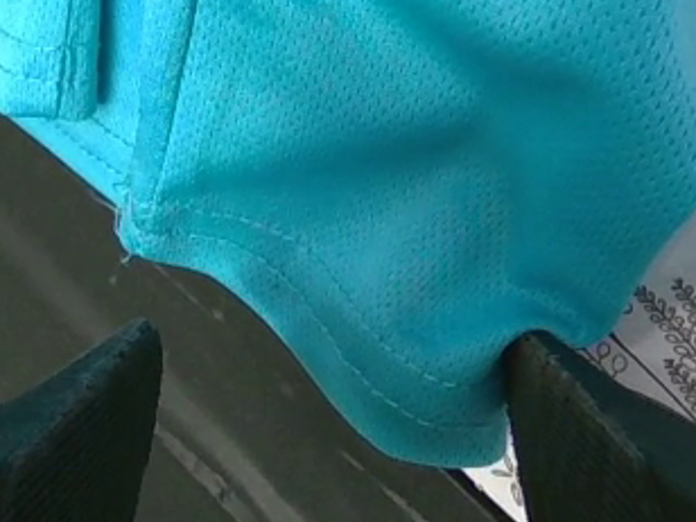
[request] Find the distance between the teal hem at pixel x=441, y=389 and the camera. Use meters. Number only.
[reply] 0.141
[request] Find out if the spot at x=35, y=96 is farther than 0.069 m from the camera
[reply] yes
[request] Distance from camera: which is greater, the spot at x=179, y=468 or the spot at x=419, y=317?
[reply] spot at x=179, y=468
